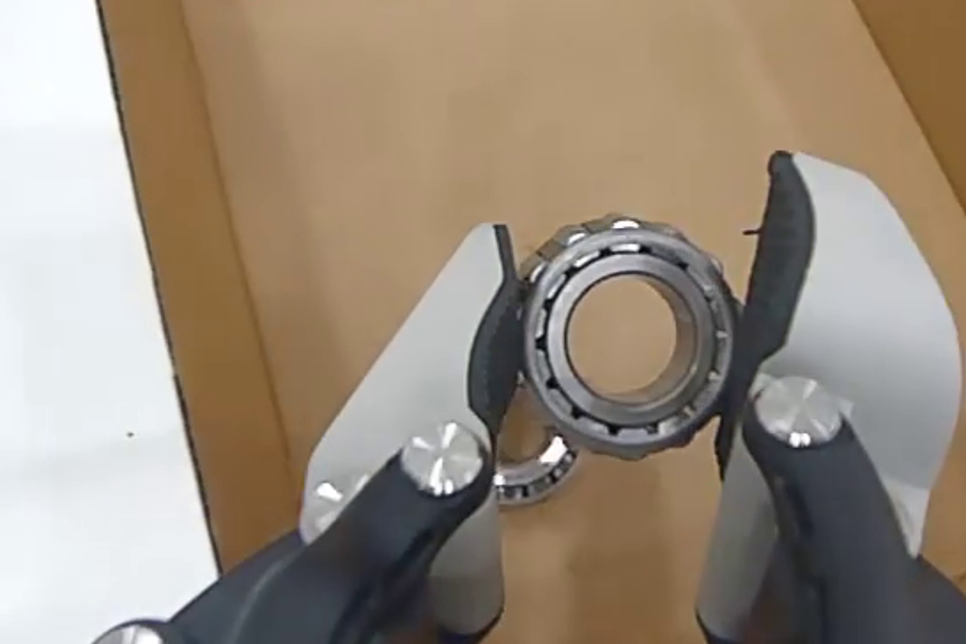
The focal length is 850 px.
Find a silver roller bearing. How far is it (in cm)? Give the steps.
Position in the image: (630, 421)
Endpoints: (629, 220), (629, 457)
Apparent span = 457 - 220 = 237 px
True span ≈ 3.4 cm
Depth = focal length · true span / apparent span = 850 · 3.4 / 237 = 12.2 cm
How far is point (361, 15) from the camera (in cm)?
25.2
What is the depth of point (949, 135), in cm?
23.8
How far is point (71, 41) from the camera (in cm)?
24.8
